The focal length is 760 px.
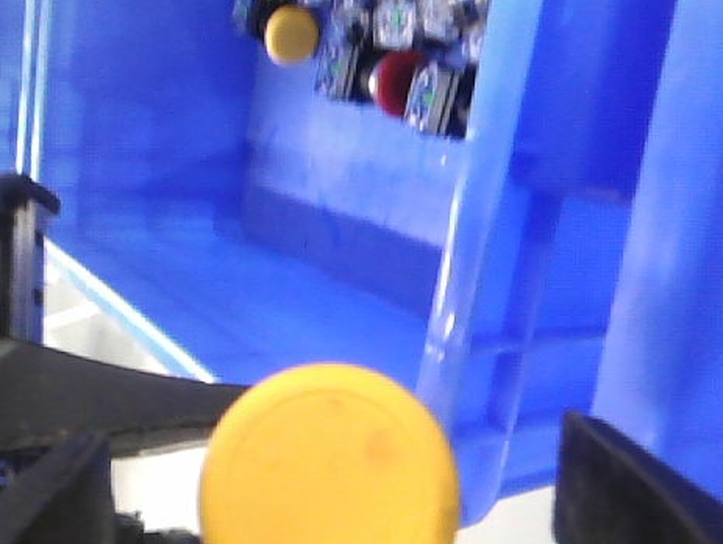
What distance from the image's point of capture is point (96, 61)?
52.8cm

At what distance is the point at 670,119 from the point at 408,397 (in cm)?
7.8

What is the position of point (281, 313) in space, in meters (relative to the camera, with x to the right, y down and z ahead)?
(-0.044, 0.023, 0.424)

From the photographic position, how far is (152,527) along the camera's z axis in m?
0.155

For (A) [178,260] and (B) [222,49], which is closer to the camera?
(A) [178,260]

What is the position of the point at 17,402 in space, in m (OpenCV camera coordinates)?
(-0.062, 0.024, 0.136)

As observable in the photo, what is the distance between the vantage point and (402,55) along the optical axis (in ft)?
1.460

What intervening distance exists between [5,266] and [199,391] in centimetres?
6.1

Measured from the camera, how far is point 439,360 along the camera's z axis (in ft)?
0.641

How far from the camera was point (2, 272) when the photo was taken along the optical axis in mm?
166

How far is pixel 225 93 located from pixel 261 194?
0.288 ft

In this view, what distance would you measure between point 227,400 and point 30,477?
0.047m

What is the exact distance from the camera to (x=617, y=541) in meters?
0.097

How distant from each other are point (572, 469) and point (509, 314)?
9.8 cm

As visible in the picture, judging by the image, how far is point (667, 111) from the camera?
14.7 cm

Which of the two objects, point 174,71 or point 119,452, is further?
point 174,71

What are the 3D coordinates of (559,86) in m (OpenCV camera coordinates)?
(0.050, -0.047, 0.198)

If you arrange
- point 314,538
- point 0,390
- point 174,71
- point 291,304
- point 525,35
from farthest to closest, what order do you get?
point 174,71, point 291,304, point 525,35, point 0,390, point 314,538

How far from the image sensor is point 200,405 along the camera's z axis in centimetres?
13.9

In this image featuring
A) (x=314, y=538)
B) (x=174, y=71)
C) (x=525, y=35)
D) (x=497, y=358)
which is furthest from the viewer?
(x=174, y=71)

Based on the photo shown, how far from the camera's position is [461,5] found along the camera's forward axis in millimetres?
401

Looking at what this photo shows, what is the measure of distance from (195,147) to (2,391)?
0.471 m

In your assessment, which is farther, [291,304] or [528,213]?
[291,304]
